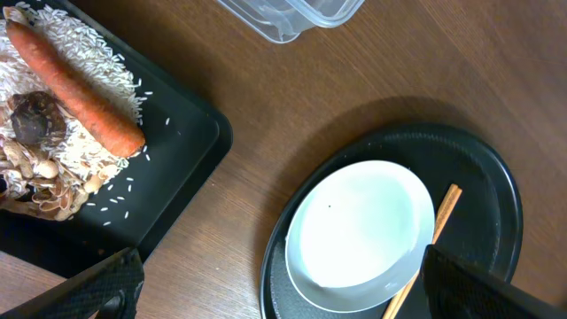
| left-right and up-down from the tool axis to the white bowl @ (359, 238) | right 9.0 cm and down 16.5 cm |
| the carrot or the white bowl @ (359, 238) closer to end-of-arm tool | the carrot |
